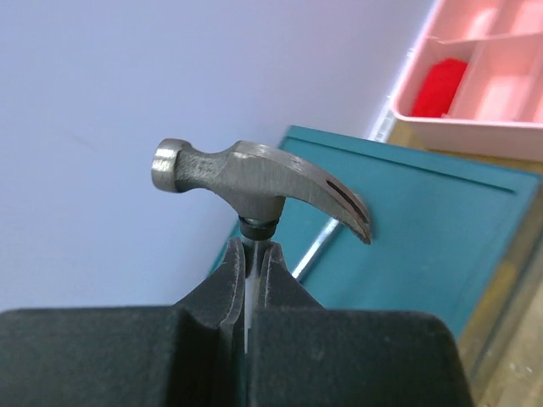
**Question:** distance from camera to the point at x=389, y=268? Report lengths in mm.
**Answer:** 234 mm or so.

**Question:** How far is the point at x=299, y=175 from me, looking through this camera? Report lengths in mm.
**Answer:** Close to 102 mm.

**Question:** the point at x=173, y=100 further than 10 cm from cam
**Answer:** yes

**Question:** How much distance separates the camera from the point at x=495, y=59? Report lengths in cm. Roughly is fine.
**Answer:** I'd say 38 cm.

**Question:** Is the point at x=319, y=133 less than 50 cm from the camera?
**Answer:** yes

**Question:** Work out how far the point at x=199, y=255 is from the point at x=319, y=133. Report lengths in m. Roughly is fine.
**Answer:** Around 0.18 m.

